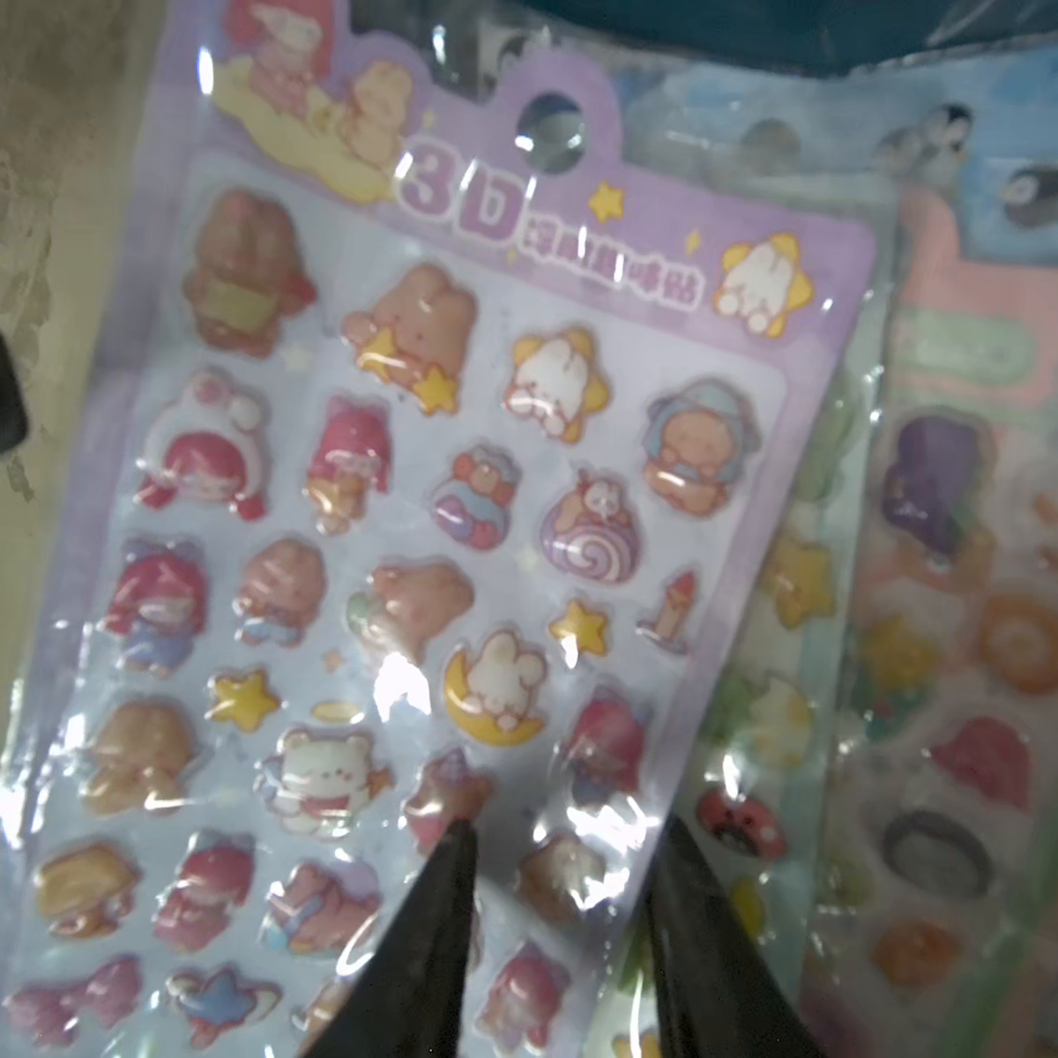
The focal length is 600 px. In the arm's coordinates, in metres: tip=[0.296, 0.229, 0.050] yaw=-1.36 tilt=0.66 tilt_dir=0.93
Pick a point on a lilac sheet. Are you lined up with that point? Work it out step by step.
Lilac sheet: at (462, 504)
Where the gripper would land if it went straight down: (572, 859)
Gap right in the picture: about -0.015 m
Gap up in the picture: about 0.054 m
Picture right, in the arm's axes = (cos(yaw), sin(yaw)) = (cos(-1.36), sin(-1.36)) = (0.209, -0.978)
Picture up, in the arm's axes = (-sin(yaw), cos(yaw)) = (0.978, 0.209)
Move = gap right * picture right + gap up * picture up = -0.015 * (0.209, -0.978) + 0.054 * (0.978, 0.209) = (0.050, 0.026) m
Target = tip + move = (0.296, 0.229) + (0.050, 0.026) = (0.346, 0.255) m
Length of the move = sqrt(0.050^2 + 0.026^2) = 0.056 m
Lined up (within 0.02 m)? 0.056 >= 0.02, so no
